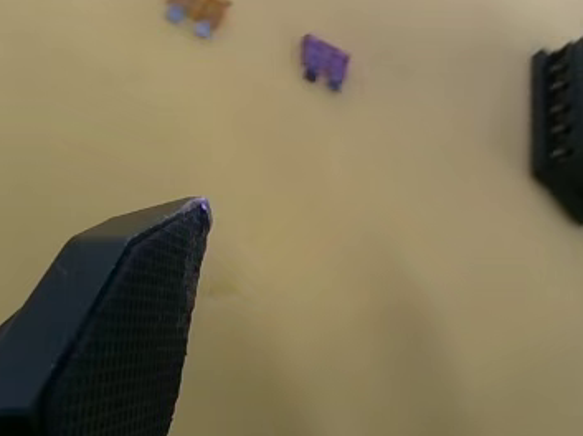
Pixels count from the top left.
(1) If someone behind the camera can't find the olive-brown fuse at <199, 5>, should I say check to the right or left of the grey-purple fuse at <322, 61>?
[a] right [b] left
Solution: b
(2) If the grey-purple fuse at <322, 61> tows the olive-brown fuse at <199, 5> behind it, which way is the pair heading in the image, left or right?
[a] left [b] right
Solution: b
